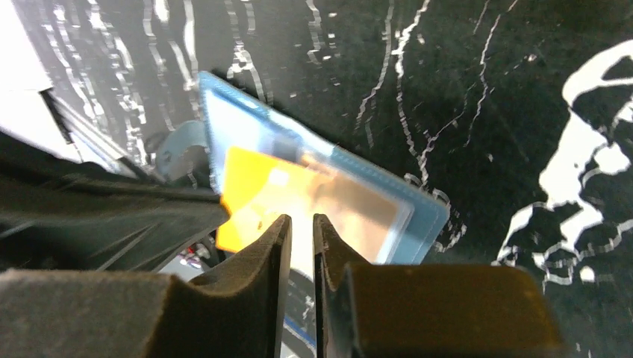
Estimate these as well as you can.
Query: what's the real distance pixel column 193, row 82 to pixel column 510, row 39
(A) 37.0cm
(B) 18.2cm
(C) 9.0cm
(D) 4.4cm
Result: B
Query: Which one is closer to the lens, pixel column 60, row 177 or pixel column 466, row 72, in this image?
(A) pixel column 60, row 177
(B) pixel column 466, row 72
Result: B
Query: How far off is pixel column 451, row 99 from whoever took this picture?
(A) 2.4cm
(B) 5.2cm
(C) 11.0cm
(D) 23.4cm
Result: C
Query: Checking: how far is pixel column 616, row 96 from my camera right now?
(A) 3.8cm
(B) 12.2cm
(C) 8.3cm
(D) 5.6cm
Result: C
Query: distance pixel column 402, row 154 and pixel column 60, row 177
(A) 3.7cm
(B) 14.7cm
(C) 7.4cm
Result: B
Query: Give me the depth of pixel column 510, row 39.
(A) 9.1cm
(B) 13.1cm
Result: A
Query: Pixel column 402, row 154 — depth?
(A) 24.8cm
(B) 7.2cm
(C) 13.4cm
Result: C
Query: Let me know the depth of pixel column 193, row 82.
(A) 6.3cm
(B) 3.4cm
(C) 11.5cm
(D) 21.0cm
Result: D
